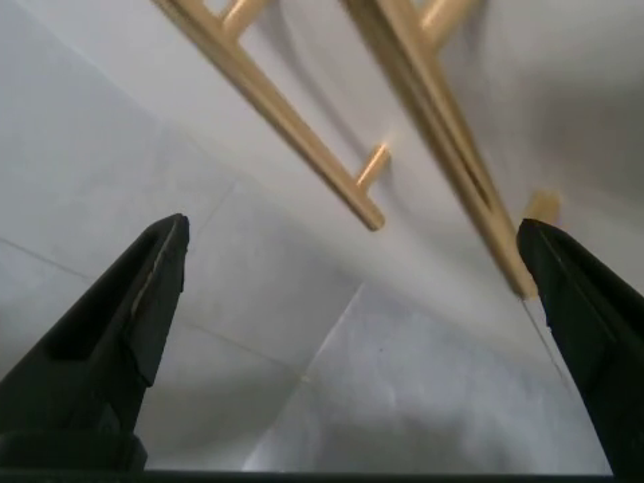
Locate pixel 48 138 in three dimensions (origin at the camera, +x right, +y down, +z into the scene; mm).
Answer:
(-284, -107, 457)

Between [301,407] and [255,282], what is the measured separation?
11.75 inches

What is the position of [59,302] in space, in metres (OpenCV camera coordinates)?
(-0.321, 0.075, 0.538)

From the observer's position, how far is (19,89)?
422mm

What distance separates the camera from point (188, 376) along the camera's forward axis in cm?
70.0

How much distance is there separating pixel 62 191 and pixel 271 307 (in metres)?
0.378

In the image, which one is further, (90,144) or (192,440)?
(192,440)

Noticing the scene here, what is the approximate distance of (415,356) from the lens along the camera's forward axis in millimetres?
769

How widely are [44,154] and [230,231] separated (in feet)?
0.854

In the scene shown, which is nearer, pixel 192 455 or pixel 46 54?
pixel 46 54

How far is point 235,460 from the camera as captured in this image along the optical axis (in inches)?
33.32

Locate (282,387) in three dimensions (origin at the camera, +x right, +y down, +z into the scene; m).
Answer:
(-0.076, 0.278, 0.841)

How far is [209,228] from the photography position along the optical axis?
63.4 centimetres

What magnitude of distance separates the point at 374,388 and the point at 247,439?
268 mm

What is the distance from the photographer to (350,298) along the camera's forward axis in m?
0.871

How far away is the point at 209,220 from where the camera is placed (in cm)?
63.0

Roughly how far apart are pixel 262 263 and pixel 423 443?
1.269 feet

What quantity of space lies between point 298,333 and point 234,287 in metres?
0.190

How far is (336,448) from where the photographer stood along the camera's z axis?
2.564 feet

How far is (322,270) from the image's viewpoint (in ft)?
2.641
